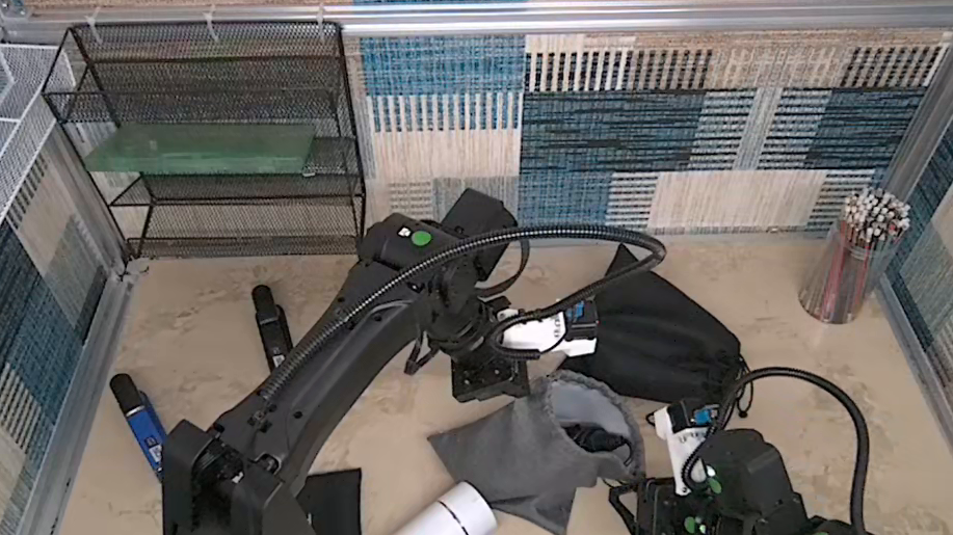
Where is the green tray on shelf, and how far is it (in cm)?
(149, 150), 100.6 cm
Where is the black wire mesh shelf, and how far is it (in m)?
(197, 138), 1.089 m
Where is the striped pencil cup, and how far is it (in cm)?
(836, 290), 108.8 cm
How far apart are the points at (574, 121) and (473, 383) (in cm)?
52.4
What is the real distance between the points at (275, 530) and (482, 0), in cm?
70.8
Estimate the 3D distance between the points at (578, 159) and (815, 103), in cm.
33.3
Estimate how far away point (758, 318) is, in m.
1.14
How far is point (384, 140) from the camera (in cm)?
113.8
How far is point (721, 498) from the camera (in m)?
0.69
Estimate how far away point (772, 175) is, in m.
1.19
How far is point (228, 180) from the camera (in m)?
1.18
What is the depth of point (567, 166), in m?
1.17
